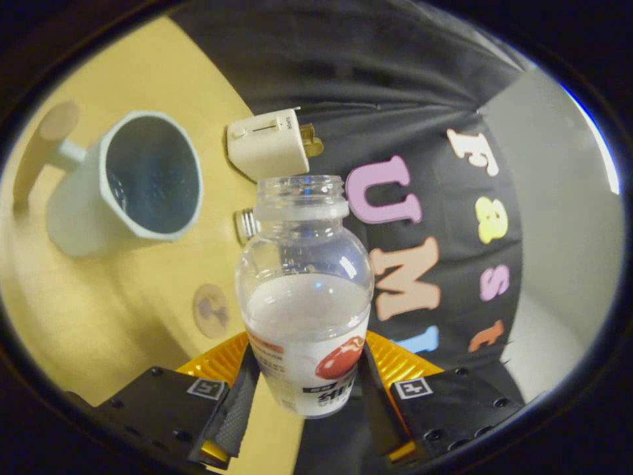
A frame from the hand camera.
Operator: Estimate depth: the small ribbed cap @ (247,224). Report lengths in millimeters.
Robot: 374
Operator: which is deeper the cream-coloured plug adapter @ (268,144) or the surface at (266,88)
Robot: surface at (266,88)
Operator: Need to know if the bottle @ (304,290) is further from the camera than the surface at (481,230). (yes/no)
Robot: no
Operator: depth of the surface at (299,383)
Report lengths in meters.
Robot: 0.087
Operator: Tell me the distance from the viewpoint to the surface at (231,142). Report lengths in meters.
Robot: 0.375
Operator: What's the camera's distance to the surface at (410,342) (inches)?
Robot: 30.1
